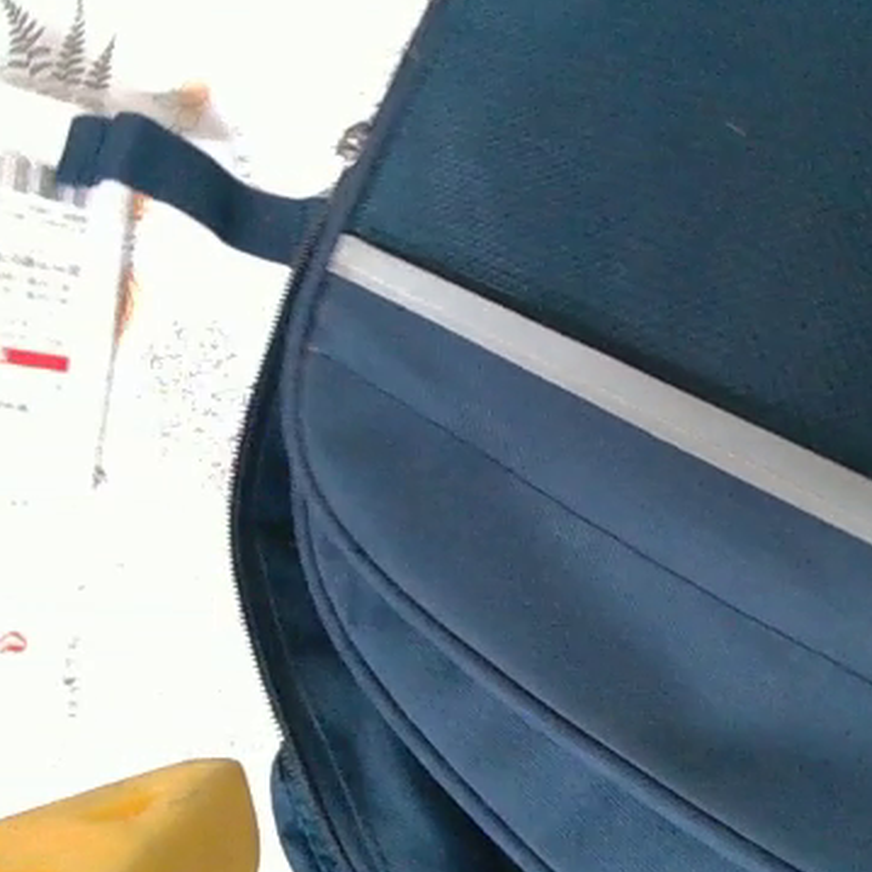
### What is the projected distance from the fingertips to the bag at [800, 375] along the approach direction?
Approx. 0.084 metres.

### How deep is the navy strap at [127, 146] relative to the fingertips, in the gripper's pointing direction?
Approx. 0.278 metres.

### What vertical jog, in the gripper's frame, puts the fingertips in line with the navy strap at [127, 146]?
0.023 metres up.

### I need to center on the bag. Shift left or right?
Right.

### Operator check: the navy strap at [127, 146] left or right of TCP?
Left.

